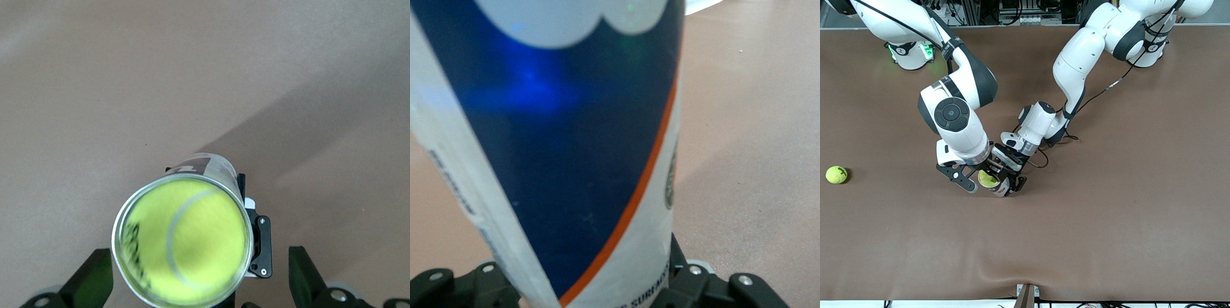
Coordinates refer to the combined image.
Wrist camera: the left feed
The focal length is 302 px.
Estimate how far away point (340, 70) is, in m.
0.347
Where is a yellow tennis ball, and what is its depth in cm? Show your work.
Pixel: (184, 244)
Endpoints: (136, 279), (234, 203)
Span in pixels = sqrt((234 - 136)^2 + (279 - 203)^2) = 124 px
Actual span: about 6.6 cm
Distance from the camera = focal length * actual span / span in pixels = 302 * 6.6 / 124 = 16.1 cm
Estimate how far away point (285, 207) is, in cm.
36.8
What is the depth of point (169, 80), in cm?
35.8
